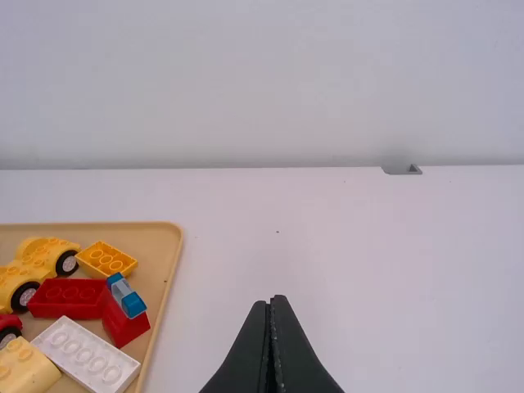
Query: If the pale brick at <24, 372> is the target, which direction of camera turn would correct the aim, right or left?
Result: left
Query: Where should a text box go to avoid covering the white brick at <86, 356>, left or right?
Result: right
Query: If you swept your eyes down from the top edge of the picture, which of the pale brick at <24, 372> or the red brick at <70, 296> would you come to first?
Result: the red brick
